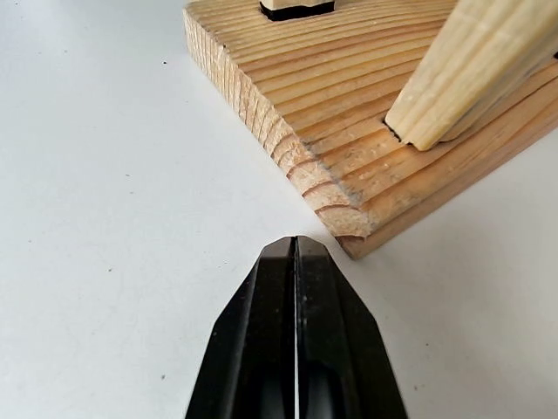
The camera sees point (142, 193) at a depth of 11cm.
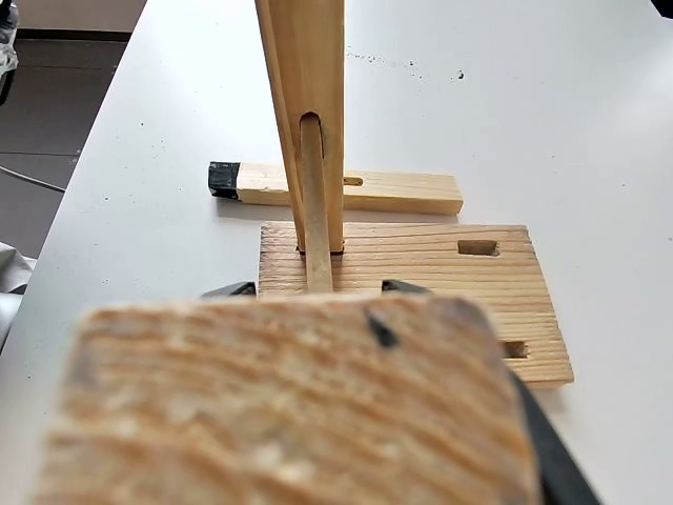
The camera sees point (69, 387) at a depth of 5cm.
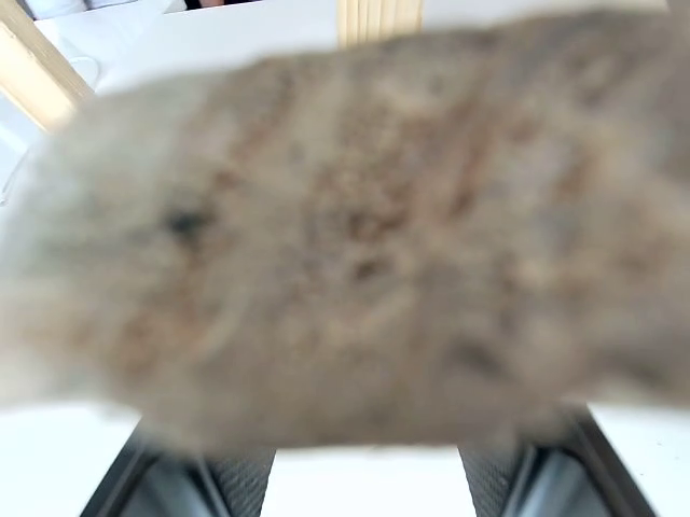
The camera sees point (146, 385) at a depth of 7cm.
